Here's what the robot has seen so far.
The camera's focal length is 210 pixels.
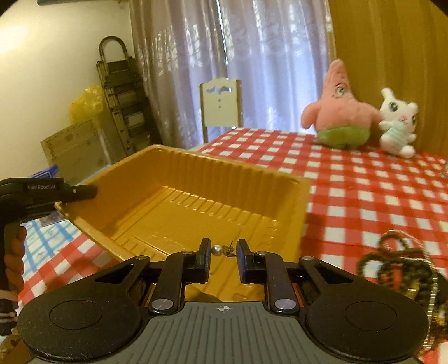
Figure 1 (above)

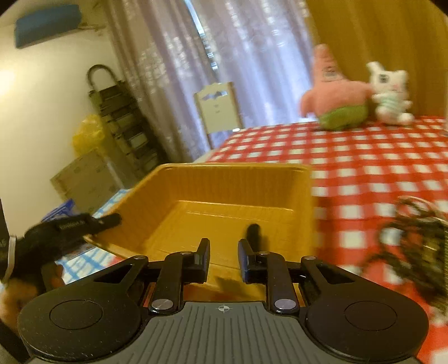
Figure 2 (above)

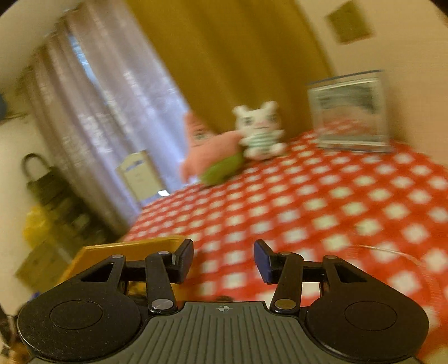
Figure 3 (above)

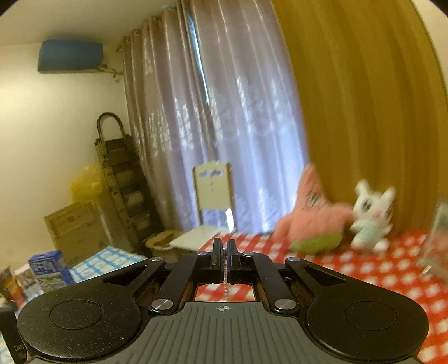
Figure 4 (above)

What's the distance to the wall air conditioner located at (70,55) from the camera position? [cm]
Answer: 136.8
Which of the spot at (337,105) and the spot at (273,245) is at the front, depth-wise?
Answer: spot at (337,105)
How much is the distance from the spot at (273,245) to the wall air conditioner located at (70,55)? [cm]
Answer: 247.9
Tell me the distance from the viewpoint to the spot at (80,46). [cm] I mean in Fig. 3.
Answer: 118.0
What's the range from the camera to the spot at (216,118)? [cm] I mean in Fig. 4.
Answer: 158.5
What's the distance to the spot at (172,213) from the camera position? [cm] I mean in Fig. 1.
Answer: 29.9
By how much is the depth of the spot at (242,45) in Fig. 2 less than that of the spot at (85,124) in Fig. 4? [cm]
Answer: 50.1
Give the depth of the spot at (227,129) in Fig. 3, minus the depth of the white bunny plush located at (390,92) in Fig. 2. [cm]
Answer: 30.8
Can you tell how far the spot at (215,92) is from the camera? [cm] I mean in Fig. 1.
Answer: 149.7
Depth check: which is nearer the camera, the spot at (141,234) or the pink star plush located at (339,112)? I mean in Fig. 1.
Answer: spot at (141,234)
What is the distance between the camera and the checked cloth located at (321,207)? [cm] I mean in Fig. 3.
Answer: 33.9
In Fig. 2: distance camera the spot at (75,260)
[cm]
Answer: 86.3
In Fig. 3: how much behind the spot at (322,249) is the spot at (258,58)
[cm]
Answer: 28.6
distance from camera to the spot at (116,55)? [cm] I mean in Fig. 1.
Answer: 164.4
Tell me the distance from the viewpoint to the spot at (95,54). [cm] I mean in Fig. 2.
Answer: 159.5
